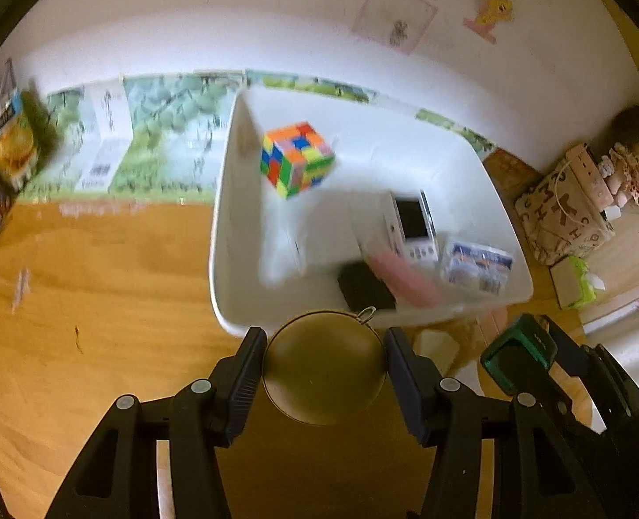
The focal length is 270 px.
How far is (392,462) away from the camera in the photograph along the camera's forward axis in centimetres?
19.4

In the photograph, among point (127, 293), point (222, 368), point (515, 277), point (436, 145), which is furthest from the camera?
point (436, 145)

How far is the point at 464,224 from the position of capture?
33.3 centimetres

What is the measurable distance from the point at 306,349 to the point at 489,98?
1.221 feet

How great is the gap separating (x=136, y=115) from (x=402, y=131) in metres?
0.342

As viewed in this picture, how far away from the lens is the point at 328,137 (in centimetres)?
31.1

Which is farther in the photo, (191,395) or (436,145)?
(436,145)

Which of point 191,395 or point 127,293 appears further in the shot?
point 127,293

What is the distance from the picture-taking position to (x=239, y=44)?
20.1 centimetres

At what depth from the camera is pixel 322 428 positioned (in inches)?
7.83

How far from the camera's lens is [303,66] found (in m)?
0.235

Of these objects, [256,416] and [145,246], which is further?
[145,246]

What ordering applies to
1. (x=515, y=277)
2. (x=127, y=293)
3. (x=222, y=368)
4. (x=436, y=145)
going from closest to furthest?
(x=222, y=368) → (x=127, y=293) → (x=515, y=277) → (x=436, y=145)

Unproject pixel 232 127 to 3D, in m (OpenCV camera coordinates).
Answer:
(-0.076, -0.116, 0.210)

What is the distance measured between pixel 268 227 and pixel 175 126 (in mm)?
190

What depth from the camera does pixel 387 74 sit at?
245 mm

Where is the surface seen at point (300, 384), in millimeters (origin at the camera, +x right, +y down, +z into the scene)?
(-7, 45, 92)

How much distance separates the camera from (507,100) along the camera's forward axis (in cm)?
25.3

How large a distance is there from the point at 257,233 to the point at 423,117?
0.252 metres

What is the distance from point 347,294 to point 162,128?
11.96 inches

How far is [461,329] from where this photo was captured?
26.4 centimetres

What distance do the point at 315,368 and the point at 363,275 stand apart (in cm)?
16.0

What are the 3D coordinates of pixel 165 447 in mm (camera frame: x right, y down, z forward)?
(-123, 148, 151)
